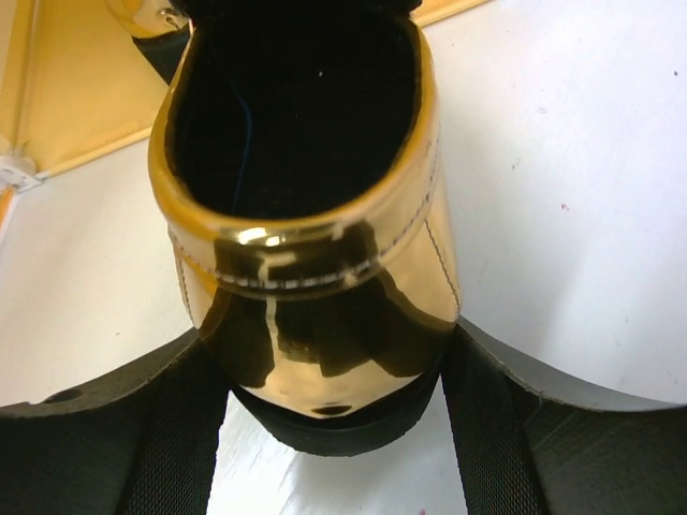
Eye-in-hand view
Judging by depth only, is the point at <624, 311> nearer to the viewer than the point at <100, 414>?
no
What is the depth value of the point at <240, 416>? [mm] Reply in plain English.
Seen from the camera, the point at <240, 416> lies at a depth of 183 millimeters.
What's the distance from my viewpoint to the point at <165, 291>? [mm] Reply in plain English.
The point at <165, 291> lies at roughly 219 millimeters from the camera.
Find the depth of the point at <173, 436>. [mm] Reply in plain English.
The photo places the point at <173, 436> at a depth of 90 millimeters.
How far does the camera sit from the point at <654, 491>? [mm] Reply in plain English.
The depth of the point at <654, 491> is 50 millimeters.
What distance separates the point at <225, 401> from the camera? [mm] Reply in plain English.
In this image, the depth of the point at <225, 401> is roughly 130 millimeters.
